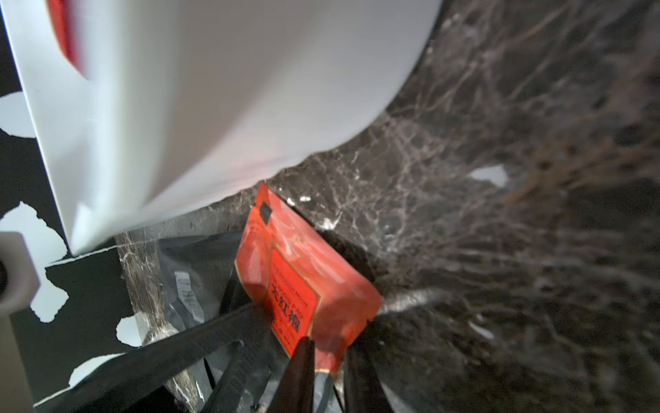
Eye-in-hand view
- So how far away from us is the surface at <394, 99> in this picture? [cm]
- It's 6.9 centimetres away.
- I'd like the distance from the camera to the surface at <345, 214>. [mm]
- Roughly 88 millimetres.
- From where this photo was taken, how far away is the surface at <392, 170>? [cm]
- That's 7.3 centimetres.
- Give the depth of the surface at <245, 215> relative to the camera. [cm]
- It's 13.3 centimetres away.
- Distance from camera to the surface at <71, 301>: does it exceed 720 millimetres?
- No
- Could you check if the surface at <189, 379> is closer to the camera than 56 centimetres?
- Yes
